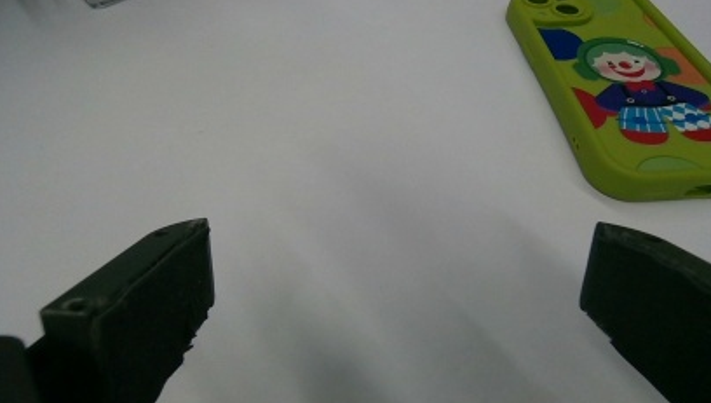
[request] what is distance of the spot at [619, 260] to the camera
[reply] 0.077 m.
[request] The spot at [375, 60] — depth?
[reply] 0.212 m.
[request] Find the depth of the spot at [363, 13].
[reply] 0.242 m.
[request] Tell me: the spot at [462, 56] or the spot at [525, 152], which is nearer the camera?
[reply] The spot at [525, 152].
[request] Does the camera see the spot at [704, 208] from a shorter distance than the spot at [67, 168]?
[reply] Yes.
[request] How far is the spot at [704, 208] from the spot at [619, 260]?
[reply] 0.106 m.
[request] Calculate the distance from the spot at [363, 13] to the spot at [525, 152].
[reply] 0.143 m.
